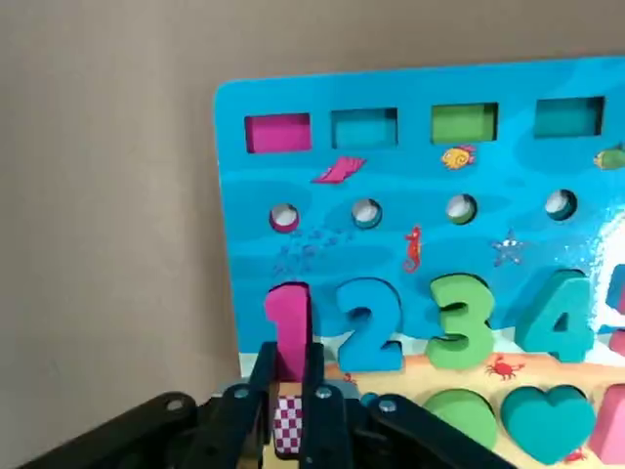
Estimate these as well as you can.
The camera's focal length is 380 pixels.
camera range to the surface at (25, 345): 17.5 cm.
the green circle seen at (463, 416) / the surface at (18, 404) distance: 20.8 cm.
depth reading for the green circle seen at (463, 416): 16.1 cm.
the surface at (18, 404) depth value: 18.2 cm.
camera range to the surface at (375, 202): 15.0 cm.
